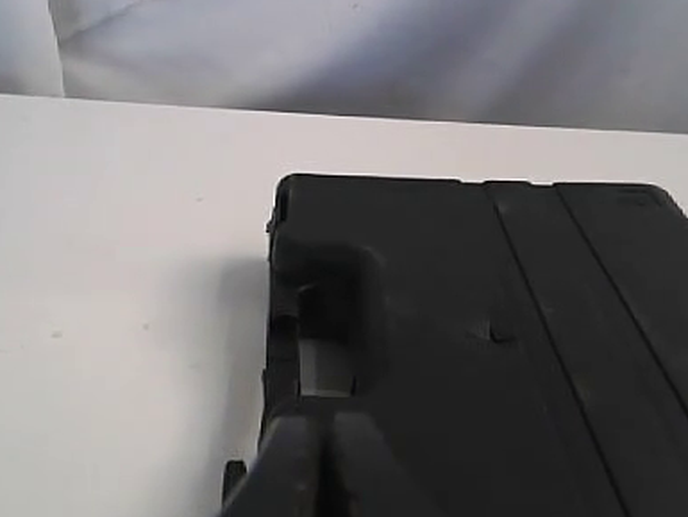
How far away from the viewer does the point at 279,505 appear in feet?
0.29

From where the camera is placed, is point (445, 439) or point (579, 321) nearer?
point (445, 439)

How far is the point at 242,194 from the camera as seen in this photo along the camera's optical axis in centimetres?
57.4

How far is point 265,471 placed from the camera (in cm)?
9.8

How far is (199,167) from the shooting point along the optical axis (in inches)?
23.74

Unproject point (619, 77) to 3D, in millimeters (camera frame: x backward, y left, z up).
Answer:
(-902, -276, 181)

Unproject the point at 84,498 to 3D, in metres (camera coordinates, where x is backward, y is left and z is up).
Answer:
(-0.347, 0.103, -0.095)

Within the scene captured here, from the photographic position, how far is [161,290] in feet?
1.56

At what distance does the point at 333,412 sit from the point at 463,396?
0.05 m

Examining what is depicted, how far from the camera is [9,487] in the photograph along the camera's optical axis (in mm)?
349

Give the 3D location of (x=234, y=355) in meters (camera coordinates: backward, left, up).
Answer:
(-0.431, 0.054, -0.048)

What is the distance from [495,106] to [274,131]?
1.084ft

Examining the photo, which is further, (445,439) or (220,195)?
(220,195)

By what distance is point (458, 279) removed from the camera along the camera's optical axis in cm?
39.4

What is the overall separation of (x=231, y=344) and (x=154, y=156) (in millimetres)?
224

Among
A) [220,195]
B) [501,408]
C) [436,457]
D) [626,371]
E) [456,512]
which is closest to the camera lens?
[456,512]

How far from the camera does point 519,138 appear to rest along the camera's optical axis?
0.68m

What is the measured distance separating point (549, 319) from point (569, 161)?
0.30 metres

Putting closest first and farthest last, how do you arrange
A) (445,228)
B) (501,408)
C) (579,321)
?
(501,408) < (579,321) < (445,228)

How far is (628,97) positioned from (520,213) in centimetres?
52.1

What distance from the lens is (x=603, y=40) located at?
0.88 m

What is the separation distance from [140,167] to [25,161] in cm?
7.7

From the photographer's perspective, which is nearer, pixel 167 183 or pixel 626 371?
pixel 626 371
